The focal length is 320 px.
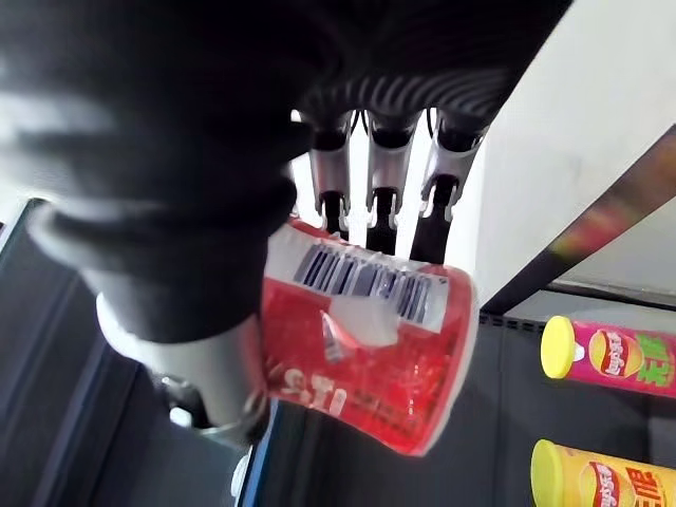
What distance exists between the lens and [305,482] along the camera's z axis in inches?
20.54

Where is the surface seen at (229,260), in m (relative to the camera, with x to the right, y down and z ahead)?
(-0.019, -0.001, 0.059)

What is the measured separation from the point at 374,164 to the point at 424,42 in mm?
79

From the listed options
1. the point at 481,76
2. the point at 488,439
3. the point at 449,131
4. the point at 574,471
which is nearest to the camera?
the point at 481,76

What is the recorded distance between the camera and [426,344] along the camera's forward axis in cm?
9.0

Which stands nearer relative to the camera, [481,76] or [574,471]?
[481,76]

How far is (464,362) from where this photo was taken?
0.09 meters

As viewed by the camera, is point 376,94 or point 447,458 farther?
point 447,458

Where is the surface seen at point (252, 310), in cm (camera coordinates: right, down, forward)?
(-1.7, 1.0, 7.1)

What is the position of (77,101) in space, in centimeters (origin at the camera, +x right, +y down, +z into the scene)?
(-3.2, -2.1, 4.0)

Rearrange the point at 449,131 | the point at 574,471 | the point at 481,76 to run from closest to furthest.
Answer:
the point at 481,76 → the point at 449,131 → the point at 574,471

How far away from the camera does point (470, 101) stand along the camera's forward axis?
0.08m

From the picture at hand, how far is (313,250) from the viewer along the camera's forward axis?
10.5 centimetres

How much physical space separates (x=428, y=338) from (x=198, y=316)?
0.201ft

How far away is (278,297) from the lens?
0.10m

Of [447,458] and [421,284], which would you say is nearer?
[421,284]

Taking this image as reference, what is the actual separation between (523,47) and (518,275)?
0.43 metres

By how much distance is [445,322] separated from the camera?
0.09 meters

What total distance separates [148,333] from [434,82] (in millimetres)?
83

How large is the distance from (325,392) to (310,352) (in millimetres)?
12

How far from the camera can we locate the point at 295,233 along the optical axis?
0.359ft

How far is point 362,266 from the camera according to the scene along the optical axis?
10.3 centimetres

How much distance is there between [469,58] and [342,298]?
6.6 cm
